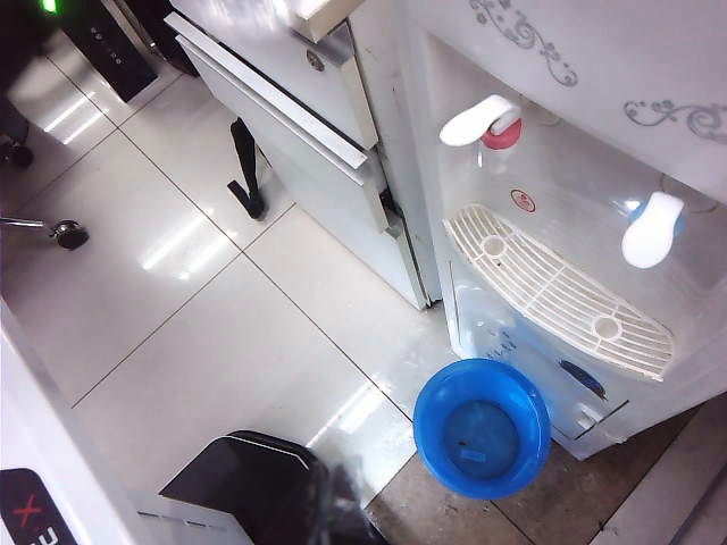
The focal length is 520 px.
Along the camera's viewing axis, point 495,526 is 92.4 cm out.
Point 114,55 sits 155.8 cm from the camera.
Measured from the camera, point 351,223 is 90.9 cm away.
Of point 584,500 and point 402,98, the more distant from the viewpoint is point 584,500.
